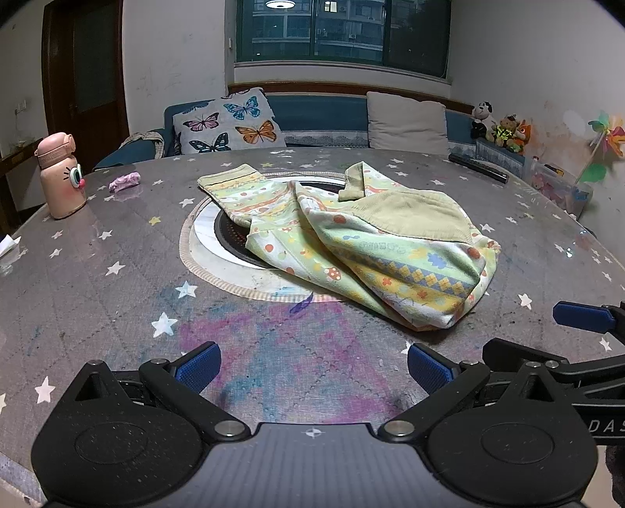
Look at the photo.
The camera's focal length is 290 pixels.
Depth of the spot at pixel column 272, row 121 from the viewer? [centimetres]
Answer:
157.2 cm
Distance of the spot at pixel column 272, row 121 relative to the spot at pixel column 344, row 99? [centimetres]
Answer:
52.2 cm
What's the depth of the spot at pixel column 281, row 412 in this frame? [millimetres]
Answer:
163 mm
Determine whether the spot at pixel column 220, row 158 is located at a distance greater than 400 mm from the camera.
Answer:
yes
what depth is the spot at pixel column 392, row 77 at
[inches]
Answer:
84.2 in
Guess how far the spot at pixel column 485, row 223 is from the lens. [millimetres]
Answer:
377 mm
